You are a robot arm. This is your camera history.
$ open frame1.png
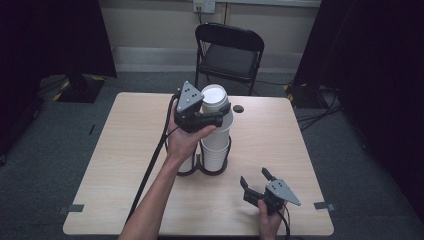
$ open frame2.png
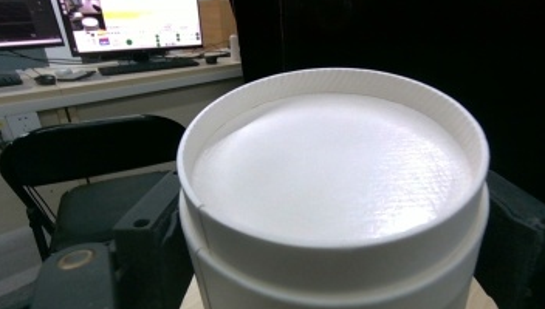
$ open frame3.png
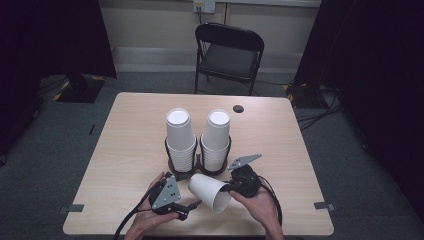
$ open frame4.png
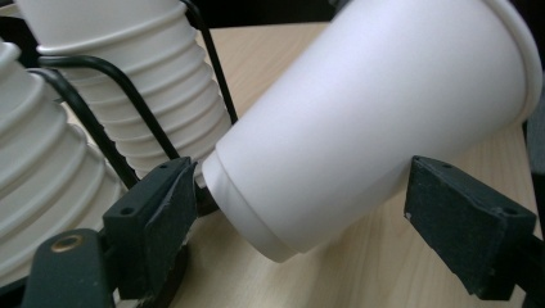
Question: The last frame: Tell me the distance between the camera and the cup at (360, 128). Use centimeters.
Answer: about 10.0 cm

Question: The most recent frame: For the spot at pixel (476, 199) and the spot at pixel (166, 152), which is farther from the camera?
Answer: the spot at pixel (166, 152)

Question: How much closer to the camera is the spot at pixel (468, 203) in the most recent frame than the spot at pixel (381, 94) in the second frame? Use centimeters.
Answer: 3.8 cm

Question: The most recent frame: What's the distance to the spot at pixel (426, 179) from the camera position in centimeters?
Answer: about 8.2 cm

